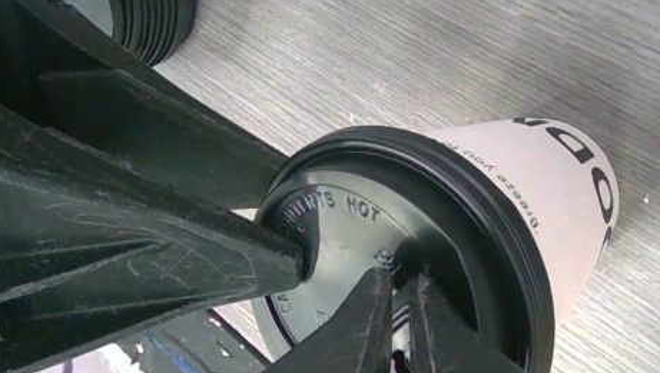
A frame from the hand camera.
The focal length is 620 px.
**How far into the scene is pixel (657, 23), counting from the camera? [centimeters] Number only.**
19.3

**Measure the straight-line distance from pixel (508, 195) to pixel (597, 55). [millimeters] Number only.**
99

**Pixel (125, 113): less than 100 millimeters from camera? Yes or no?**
no

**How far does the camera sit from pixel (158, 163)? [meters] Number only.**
0.182

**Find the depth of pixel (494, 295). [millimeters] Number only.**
133

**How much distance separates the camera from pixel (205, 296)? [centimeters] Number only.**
16.5

